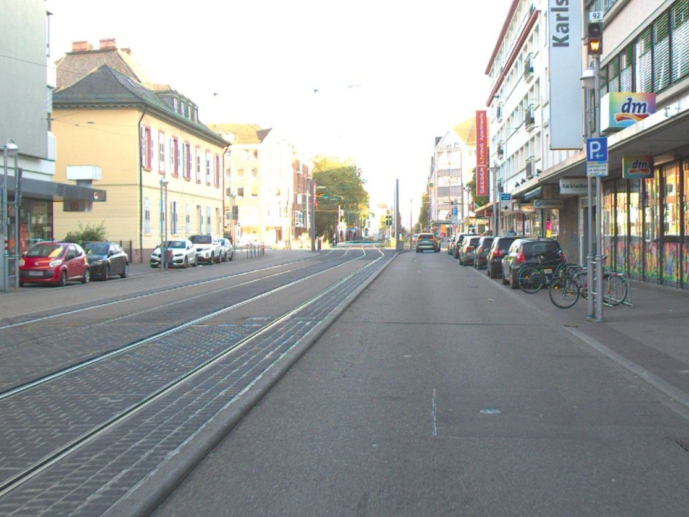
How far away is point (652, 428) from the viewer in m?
8.23

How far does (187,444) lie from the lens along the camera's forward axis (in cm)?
718

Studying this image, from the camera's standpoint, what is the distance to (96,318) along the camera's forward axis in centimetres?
1910

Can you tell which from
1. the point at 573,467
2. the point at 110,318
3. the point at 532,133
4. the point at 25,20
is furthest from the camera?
the point at 532,133

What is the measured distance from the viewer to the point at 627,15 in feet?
102

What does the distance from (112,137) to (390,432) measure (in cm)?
5426

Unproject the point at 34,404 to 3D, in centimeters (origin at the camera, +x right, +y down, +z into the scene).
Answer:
(-276, 124, 932)

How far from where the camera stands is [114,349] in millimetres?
13702

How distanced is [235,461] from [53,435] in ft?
5.36

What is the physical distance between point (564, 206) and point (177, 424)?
3738cm

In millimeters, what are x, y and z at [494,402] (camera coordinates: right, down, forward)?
(1418, 1304, 9411)

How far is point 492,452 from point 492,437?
579 millimetres

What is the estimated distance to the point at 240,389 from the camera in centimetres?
975

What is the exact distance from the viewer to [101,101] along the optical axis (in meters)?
59.5

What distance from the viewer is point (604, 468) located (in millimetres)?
6753

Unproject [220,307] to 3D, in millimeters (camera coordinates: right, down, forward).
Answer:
(-2574, 975, 21205)

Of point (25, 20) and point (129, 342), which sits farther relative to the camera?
point (25, 20)

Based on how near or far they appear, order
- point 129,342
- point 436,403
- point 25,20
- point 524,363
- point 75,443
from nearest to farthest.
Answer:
1. point 75,443
2. point 436,403
3. point 524,363
4. point 129,342
5. point 25,20

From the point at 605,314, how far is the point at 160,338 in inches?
338

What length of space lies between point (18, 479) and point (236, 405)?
259 cm

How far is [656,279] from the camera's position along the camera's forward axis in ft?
90.3

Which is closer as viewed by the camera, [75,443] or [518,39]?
[75,443]

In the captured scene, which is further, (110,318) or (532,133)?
(532,133)
